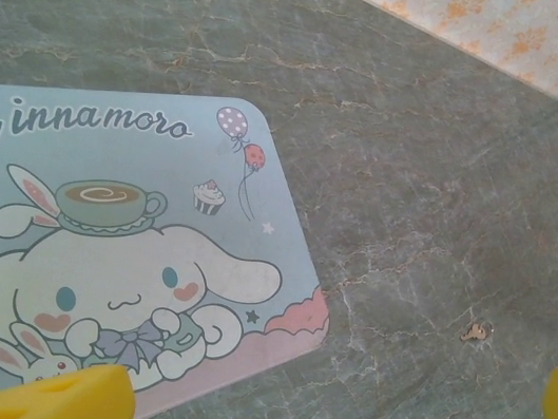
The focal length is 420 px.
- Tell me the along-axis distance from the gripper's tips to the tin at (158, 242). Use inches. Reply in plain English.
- In the pointing direction, the distance still to close between the jaws and the tin at (158, 242) is 2.9 inches.
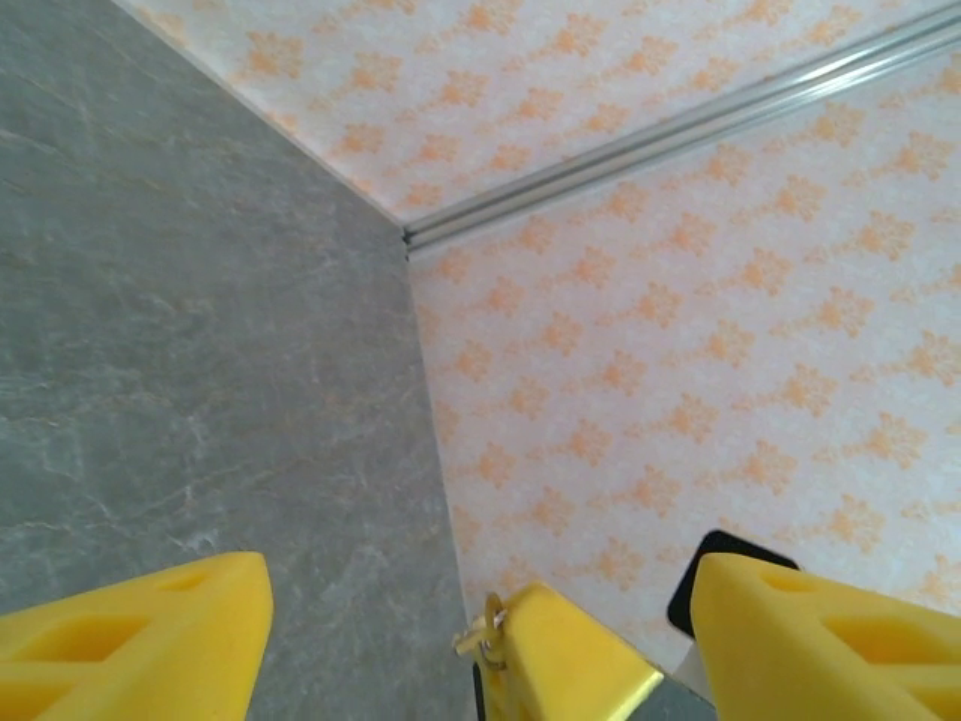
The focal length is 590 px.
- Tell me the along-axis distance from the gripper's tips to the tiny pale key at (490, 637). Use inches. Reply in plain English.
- In the pointing direction, the distance still to close between the jaws and the tiny pale key at (490, 637) is 1.6 inches.
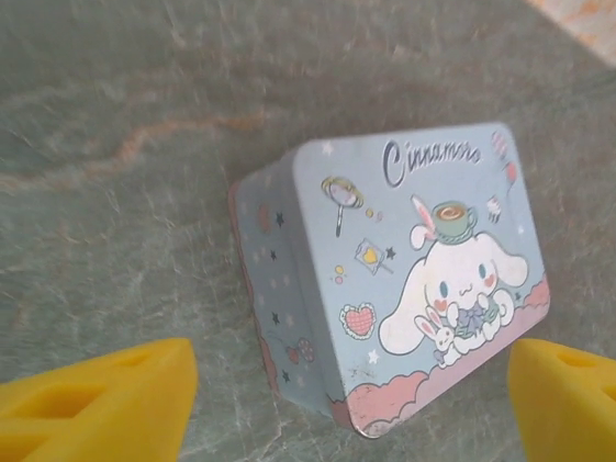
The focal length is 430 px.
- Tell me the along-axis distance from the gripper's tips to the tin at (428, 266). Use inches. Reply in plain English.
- In the pointing direction, the distance still to close between the jaws and the tin at (428, 266) is 4.3 inches.
